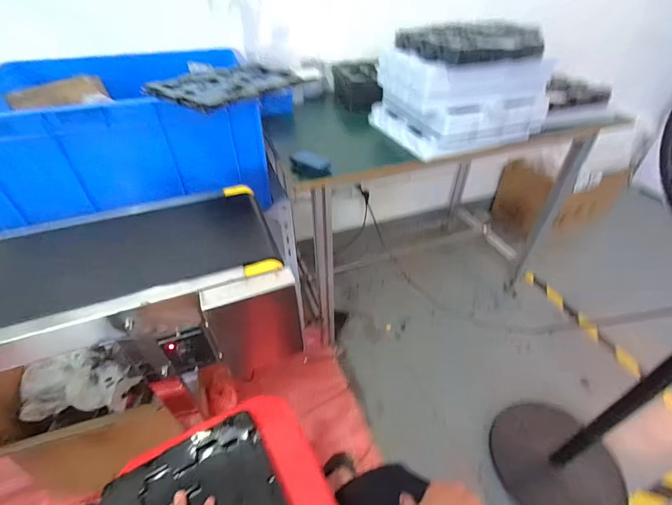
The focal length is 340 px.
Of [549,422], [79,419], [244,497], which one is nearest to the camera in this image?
[244,497]

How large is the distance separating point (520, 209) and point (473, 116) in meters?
1.02

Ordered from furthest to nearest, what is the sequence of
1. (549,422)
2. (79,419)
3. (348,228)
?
(348,228), (549,422), (79,419)

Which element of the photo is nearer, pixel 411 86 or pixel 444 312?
pixel 411 86

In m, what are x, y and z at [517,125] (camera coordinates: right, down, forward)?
(0.416, -0.291, 0.769)

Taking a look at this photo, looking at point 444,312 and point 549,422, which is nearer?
point 549,422

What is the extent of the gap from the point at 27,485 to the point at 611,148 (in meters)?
2.20

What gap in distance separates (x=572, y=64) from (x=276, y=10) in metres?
1.43

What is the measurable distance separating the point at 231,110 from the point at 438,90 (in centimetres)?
42.9

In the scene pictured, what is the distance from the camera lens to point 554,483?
90.6cm

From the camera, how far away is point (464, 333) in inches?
51.43

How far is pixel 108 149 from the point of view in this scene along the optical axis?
2.108 feet

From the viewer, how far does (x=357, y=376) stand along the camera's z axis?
1.18 meters

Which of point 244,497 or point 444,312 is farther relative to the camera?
point 444,312

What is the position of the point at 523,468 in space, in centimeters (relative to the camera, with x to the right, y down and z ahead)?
(52.3, 60.2, 93.4)

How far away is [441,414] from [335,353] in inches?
15.95

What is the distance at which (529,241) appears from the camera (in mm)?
1212

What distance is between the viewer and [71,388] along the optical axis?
0.79 metres

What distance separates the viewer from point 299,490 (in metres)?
0.50

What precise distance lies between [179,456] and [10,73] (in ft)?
3.02

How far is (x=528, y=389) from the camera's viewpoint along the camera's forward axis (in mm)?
1122

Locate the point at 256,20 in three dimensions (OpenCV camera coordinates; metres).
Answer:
(-0.232, -0.675, 0.976)

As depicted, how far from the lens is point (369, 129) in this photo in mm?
1020
